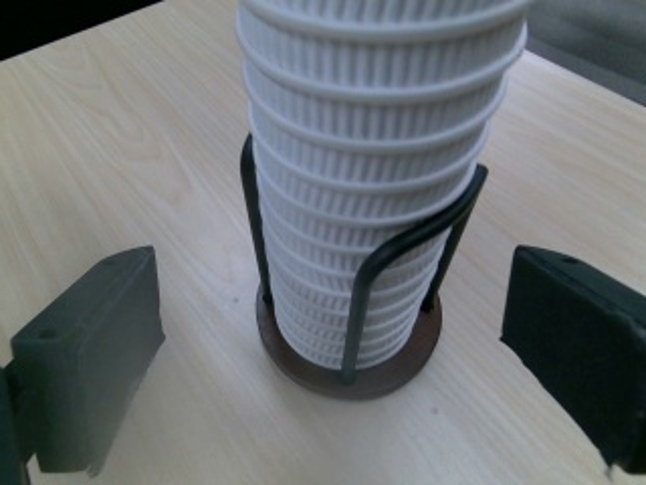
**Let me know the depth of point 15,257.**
0.288 metres

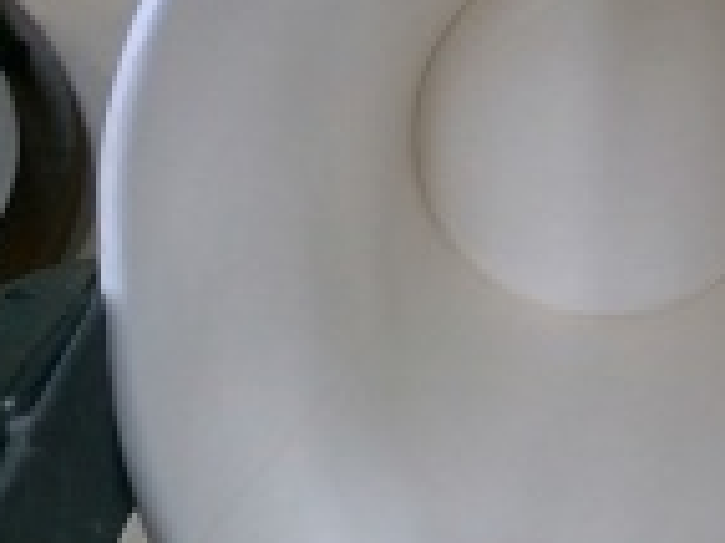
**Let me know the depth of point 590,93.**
0.124 metres

